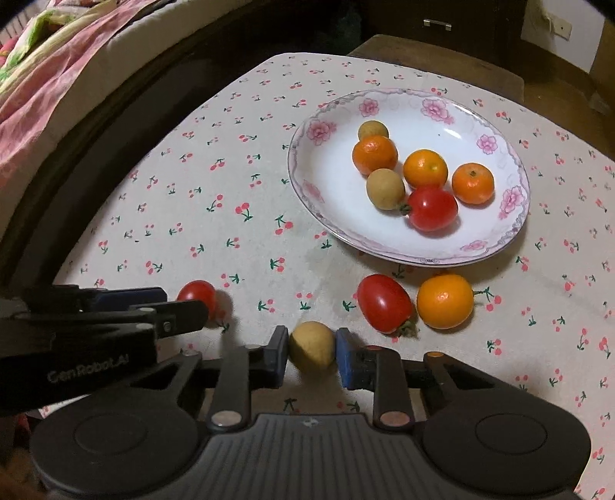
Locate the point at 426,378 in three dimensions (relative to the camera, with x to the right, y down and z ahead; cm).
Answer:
(3.8, 3.6, 8.2)

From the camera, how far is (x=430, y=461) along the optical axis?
42 millimetres

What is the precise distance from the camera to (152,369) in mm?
75

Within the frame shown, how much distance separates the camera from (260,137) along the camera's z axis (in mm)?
263

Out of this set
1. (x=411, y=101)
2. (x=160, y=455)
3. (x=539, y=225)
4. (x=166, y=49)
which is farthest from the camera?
(x=166, y=49)

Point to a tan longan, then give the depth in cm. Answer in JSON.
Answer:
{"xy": [311, 346], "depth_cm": 13.1}

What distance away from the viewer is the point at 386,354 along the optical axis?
3.61 inches

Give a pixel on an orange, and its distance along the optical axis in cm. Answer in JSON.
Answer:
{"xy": [445, 301], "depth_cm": 14.6}

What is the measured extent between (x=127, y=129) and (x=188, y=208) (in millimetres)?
171

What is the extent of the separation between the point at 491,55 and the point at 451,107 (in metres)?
0.82

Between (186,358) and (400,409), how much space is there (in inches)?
2.60

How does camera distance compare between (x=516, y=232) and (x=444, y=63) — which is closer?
(x=516, y=232)

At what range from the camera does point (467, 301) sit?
144 mm

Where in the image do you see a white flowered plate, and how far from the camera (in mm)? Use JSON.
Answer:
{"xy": [319, 185], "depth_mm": 206}

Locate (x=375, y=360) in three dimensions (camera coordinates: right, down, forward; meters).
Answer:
(0.024, 0.034, 0.097)

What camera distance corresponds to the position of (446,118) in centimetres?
21.7

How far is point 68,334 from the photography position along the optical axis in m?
0.07

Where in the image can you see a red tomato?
[198,295]

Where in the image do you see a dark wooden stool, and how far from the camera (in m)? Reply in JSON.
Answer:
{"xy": [442, 54], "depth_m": 0.336}

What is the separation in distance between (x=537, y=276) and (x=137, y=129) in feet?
1.47

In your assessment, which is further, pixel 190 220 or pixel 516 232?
pixel 190 220

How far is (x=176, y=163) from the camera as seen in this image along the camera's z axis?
26.5 centimetres
